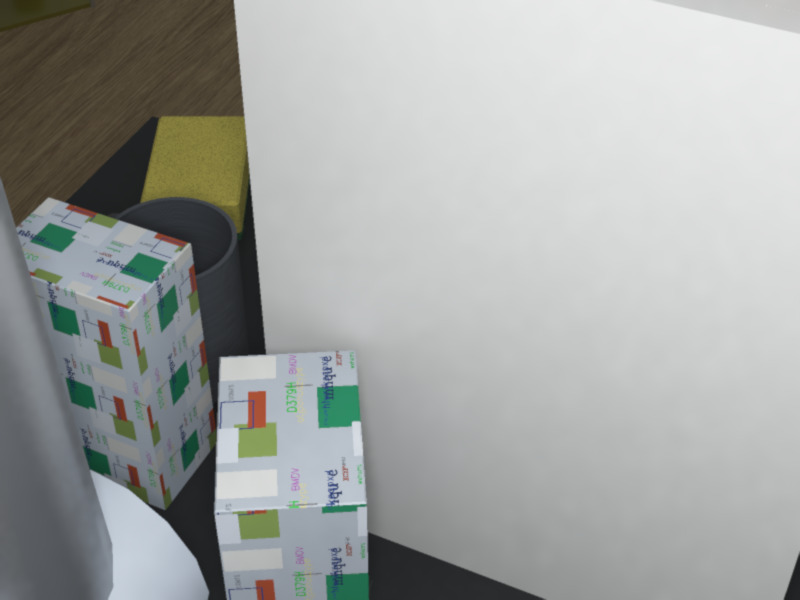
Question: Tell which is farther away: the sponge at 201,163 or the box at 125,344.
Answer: The sponge lies farther out.

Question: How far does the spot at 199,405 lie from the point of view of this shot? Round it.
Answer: Somewhere near 82 cm.

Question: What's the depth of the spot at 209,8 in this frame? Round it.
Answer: The camera is 264 cm from the spot at 209,8.

